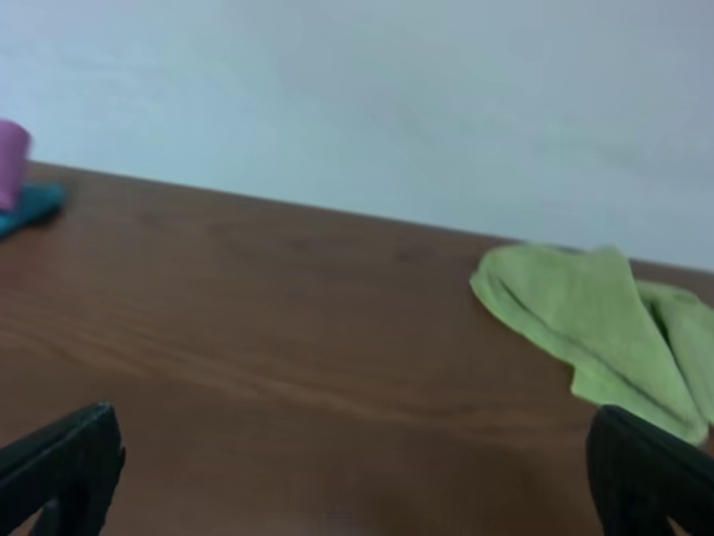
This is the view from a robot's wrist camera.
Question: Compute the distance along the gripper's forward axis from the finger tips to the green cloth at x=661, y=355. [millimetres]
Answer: It's 279 millimetres.

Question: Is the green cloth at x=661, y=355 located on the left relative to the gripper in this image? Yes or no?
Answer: No

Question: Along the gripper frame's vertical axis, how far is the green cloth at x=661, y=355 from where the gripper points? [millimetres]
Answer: You'd move 174 millimetres down.

